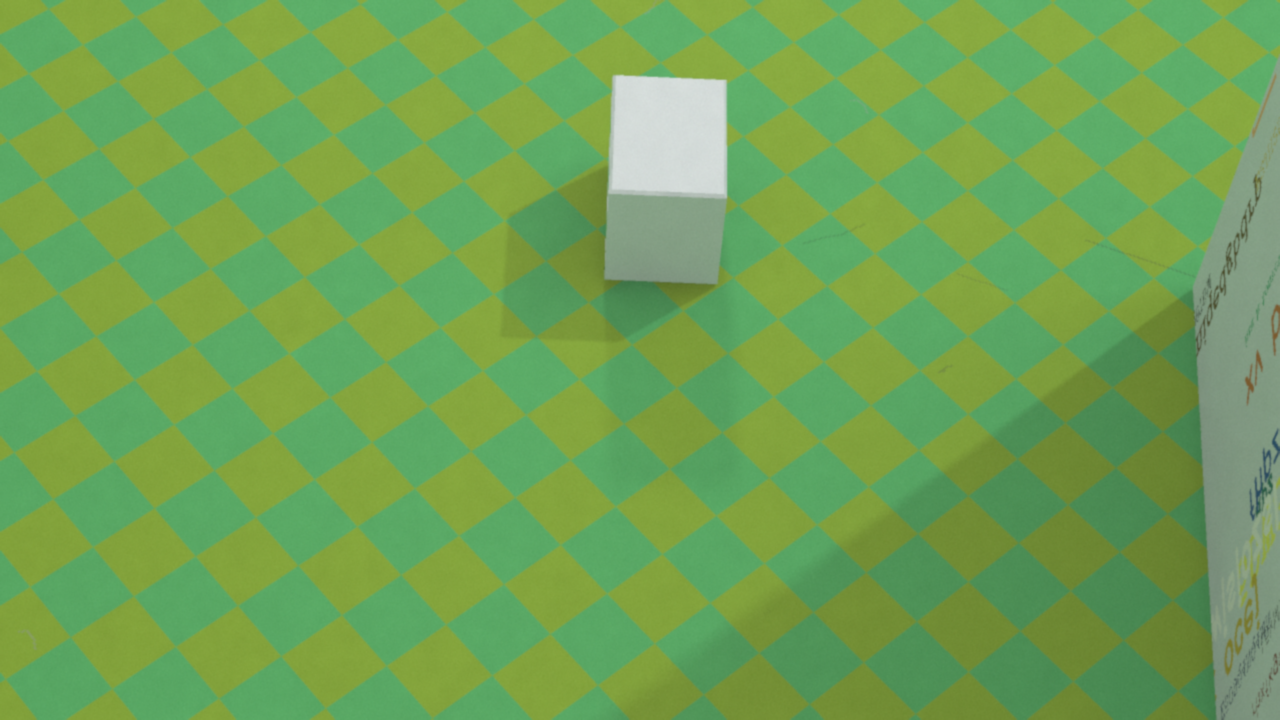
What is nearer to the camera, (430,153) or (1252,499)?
(1252,499)

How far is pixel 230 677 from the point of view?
62.1 cm

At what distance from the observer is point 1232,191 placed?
0.669 metres

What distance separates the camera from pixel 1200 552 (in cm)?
65.6

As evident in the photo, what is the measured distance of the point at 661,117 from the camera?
0.686m

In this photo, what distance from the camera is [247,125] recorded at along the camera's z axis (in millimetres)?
731

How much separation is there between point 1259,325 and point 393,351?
0.780 feet

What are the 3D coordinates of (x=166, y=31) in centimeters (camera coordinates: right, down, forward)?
(-14.7, -10.2, 75.2)

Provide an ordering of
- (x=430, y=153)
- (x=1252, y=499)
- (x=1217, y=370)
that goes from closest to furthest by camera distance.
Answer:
(x=1252, y=499), (x=1217, y=370), (x=430, y=153)

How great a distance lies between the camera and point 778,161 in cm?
73.2

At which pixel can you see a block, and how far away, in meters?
(666,179), 0.673 meters

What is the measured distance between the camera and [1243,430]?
2.058ft

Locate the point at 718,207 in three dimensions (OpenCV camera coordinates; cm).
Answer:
(2.2, -4.3, 67.4)

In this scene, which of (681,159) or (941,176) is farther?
(941,176)

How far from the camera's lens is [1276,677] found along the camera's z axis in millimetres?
569

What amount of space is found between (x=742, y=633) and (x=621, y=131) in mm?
148

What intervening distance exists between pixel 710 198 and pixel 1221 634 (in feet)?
0.593

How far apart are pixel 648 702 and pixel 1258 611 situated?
155 millimetres
